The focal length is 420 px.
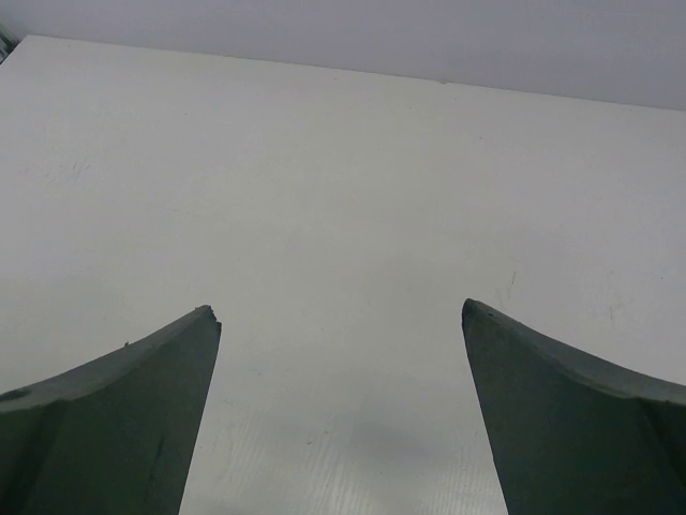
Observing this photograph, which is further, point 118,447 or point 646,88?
point 646,88

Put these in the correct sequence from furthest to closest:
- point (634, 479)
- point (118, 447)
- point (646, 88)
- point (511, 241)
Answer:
1. point (646, 88)
2. point (511, 241)
3. point (118, 447)
4. point (634, 479)

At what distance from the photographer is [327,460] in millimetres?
351

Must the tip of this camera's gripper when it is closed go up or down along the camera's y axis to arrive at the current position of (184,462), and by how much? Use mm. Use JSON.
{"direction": "down", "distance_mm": 39}

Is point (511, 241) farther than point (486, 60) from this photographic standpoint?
No

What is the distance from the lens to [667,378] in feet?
1.124

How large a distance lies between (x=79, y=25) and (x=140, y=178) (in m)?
0.322

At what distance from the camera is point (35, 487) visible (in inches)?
2.51

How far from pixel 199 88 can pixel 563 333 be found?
0.539m

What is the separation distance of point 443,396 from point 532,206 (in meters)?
0.214

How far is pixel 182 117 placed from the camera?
0.556 metres

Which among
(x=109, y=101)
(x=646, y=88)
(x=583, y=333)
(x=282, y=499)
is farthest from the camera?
(x=109, y=101)

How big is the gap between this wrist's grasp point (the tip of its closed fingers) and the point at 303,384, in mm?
253

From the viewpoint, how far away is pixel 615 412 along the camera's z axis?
66 mm

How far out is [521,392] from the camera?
0.101 meters

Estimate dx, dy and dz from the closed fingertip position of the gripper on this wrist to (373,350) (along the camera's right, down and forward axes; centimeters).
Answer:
(2.8, 6.3, 23.7)

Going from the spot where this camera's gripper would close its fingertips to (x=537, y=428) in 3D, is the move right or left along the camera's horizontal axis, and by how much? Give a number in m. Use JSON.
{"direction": "right", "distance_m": 0.045}

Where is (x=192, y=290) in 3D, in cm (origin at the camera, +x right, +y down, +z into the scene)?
(-16.0, 2.8, 44.0)

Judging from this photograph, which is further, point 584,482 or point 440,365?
point 440,365

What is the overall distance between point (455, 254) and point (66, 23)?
68.4cm

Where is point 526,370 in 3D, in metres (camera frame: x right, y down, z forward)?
(0.043, 0.025, 0.098)

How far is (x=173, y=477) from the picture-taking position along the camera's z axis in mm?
110

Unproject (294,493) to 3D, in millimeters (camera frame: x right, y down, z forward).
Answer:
(-41, 190, 344)

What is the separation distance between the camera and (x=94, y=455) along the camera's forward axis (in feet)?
0.250

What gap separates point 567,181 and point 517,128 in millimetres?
87

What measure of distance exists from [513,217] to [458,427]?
0.703 feet

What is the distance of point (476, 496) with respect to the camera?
325 mm
